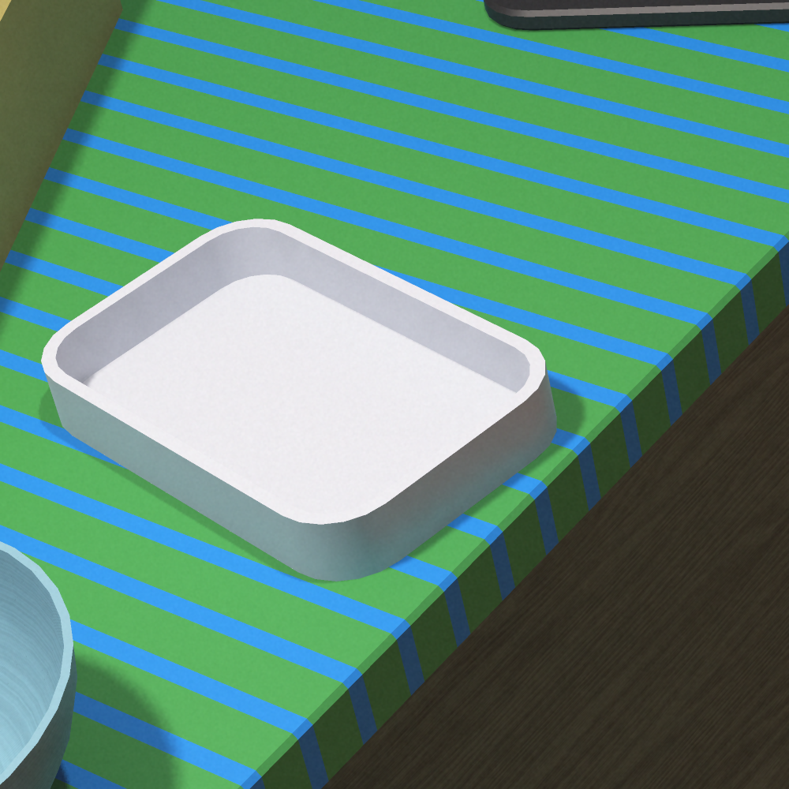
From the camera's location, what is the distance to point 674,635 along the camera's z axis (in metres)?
1.95

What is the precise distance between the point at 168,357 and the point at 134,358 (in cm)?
1.4

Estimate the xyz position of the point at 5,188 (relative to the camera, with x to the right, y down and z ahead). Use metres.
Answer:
(-0.160, -0.085, 1.255)

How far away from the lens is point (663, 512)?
2.04 metres

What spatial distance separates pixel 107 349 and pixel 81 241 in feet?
0.31

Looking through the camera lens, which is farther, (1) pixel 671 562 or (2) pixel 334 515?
(1) pixel 671 562

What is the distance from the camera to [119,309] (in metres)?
1.17

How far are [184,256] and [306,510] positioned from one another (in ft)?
0.48

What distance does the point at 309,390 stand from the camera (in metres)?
1.14

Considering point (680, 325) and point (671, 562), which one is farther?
point (671, 562)

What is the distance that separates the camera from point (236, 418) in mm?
1132

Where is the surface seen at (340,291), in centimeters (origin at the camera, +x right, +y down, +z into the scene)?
(-2.1, -3.9, 117.2)

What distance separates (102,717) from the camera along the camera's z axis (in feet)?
3.35

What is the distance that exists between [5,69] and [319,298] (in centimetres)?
18.0

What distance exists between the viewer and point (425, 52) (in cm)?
131.9

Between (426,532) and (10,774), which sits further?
(426,532)

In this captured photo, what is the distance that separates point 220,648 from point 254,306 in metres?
0.19

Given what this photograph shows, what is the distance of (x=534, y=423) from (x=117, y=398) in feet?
0.57

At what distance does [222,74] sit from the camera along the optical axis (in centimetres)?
133.7

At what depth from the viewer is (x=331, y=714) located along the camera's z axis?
1007 millimetres

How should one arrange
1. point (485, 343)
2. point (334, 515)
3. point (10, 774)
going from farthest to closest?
point (485, 343)
point (334, 515)
point (10, 774)

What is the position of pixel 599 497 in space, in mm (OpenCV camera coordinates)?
(74, 37, 1103)

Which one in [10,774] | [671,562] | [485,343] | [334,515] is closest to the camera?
[10,774]
